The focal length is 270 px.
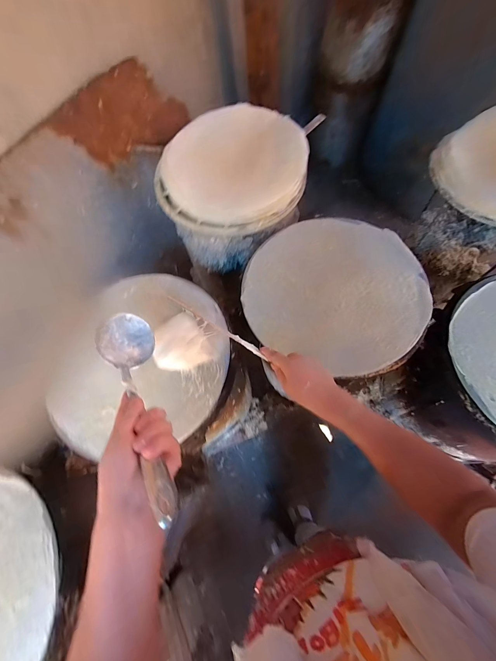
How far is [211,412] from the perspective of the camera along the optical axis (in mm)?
480

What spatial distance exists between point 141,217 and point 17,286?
44.4 cm

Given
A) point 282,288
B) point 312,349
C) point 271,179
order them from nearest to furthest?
point 312,349, point 282,288, point 271,179

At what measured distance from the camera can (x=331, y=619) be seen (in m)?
0.24

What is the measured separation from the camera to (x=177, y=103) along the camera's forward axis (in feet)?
2.60

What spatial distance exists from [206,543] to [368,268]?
1300mm

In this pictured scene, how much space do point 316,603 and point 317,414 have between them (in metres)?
0.20

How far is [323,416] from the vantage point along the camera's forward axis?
0.39 meters

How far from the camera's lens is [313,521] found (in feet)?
3.54

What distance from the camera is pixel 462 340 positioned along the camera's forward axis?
52.4 cm

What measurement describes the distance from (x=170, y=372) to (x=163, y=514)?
0.983 feet

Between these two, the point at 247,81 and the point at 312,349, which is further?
the point at 247,81

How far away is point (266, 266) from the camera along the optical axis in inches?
23.43

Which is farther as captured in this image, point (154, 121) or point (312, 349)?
point (154, 121)

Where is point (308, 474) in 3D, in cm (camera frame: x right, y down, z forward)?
(25.5, 60.4, 113.0)

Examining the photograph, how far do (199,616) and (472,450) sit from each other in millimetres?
1136

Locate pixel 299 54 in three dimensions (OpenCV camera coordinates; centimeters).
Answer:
(30.3, -163.8, 159.8)

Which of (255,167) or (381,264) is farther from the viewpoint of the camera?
(255,167)

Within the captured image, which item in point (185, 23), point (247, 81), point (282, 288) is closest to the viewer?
point (282, 288)

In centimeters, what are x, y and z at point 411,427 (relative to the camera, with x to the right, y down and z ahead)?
(46.4, 27.6, 76.3)

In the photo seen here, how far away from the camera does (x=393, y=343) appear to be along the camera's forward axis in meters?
0.50

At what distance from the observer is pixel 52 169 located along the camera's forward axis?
676 millimetres

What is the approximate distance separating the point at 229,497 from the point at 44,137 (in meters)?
1.39
